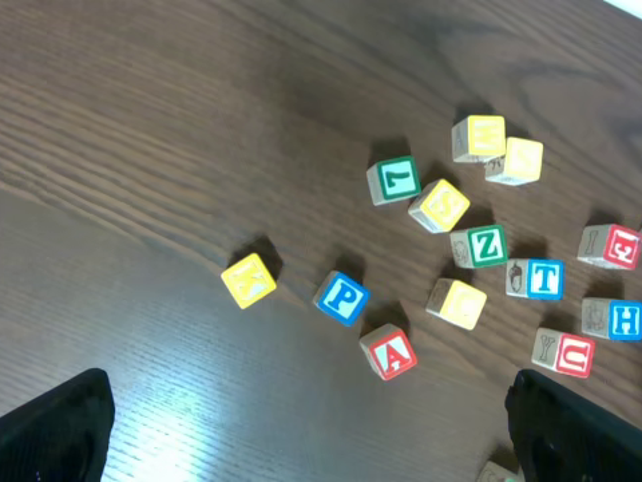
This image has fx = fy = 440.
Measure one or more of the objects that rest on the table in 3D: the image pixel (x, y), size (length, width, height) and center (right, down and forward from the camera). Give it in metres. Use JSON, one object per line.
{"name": "red letter block", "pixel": [388, 351], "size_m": [0.034, 0.033, 0.031], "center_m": [0.050, 0.085, 0.341]}
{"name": "yellow letter block", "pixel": [455, 301], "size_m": [0.034, 0.031, 0.031], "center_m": [0.105, 0.049, 0.349]}
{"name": "yellow letter block", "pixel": [439, 208], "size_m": [0.034, 0.033, 0.031], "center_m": [0.090, -0.026, 0.350]}
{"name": "yellow letter block", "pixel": [476, 138], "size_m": [0.034, 0.031, 0.032], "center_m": [0.125, -0.080, 0.357]}
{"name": "yellow letter block", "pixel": [522, 164], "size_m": [0.034, 0.033, 0.031], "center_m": [0.156, -0.062, 0.361]}
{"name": "red letter block", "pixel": [611, 245], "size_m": [0.033, 0.033, 0.031], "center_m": [0.240, 0.006, 0.370]}

